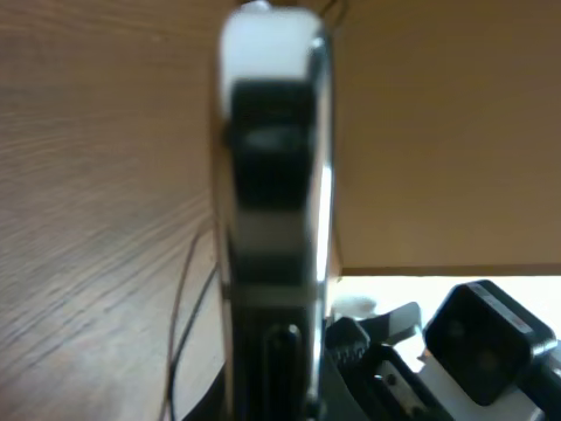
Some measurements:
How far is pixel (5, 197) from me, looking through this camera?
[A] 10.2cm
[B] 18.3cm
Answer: B
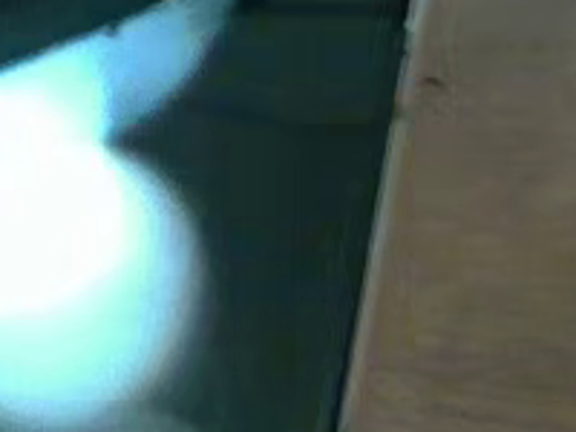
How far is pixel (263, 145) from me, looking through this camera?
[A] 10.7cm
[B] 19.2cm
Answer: A
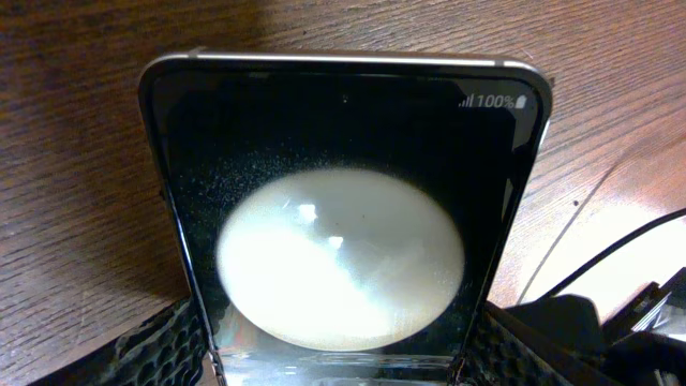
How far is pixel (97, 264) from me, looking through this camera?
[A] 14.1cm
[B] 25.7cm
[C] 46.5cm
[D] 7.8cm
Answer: D
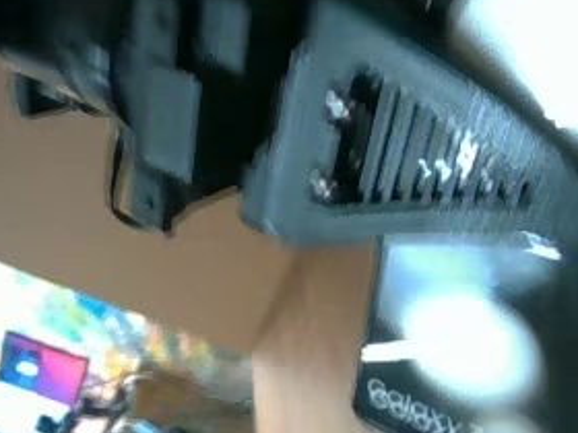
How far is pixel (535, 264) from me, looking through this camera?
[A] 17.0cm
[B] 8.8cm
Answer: A
